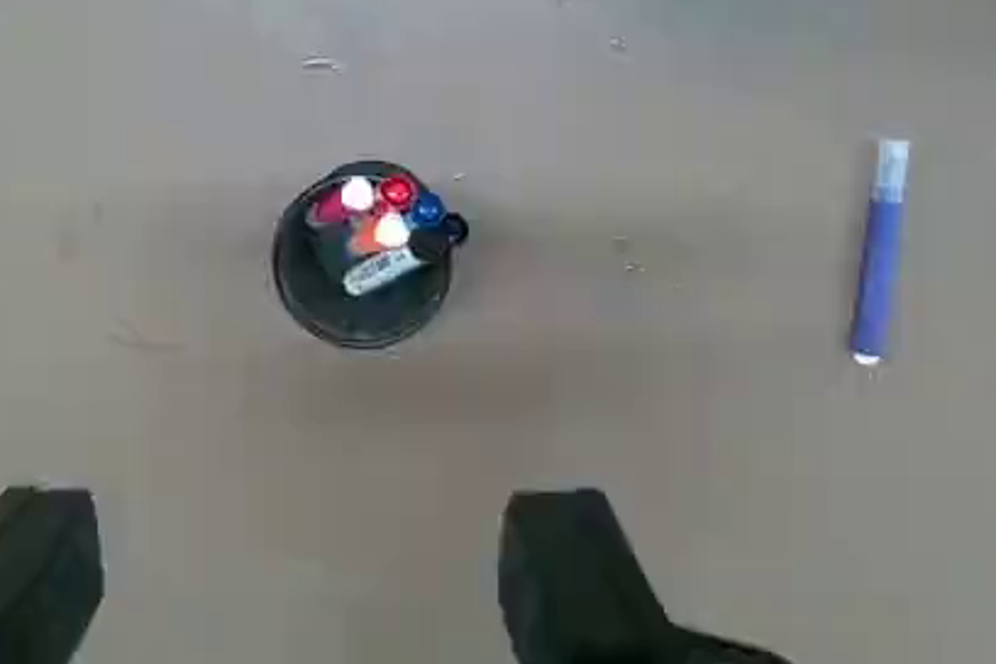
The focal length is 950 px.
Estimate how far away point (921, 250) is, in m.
0.551
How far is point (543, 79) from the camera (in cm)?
54.7
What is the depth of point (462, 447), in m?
0.585
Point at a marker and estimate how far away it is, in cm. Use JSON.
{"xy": [884, 216], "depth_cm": 54.4}
